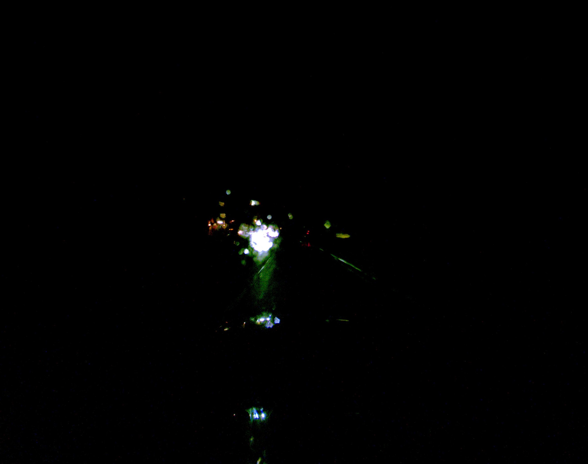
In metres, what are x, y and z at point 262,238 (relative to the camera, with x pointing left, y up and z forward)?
(9.76, -2.18, 60.27)

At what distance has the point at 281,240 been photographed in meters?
77.4

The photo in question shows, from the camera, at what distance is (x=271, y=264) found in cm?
1057

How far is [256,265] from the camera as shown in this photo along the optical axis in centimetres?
1025

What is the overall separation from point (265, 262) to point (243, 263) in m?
1.14

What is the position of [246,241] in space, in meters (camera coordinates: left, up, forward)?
(7.69, -1.61, 32.62)

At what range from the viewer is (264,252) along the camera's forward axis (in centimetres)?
1740

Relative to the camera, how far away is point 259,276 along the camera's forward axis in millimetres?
7737

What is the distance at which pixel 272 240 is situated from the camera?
77.0m

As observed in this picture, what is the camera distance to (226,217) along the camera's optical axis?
69055mm

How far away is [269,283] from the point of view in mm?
6958

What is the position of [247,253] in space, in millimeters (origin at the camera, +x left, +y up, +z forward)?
(3840, -1705, 16771)

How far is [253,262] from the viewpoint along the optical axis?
11.4 metres

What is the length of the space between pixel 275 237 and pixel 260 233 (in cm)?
1693
